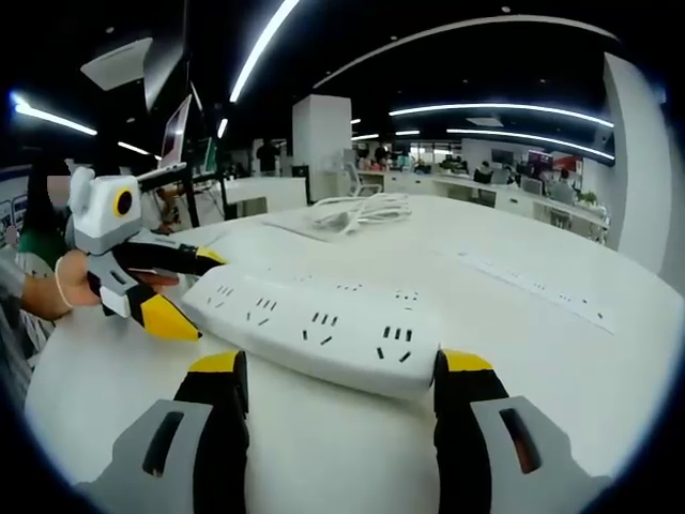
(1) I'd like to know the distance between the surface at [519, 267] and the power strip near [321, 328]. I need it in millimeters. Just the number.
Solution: 298
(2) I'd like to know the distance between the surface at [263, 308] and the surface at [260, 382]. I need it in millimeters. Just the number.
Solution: 52
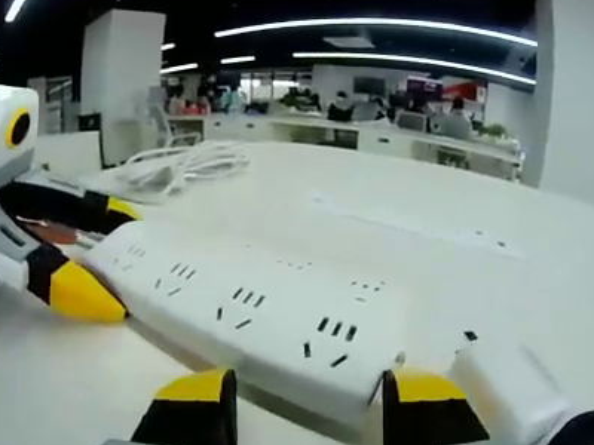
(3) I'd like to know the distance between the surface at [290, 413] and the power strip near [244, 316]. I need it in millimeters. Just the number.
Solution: 48
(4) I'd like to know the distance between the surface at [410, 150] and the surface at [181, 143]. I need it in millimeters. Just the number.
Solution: 2174
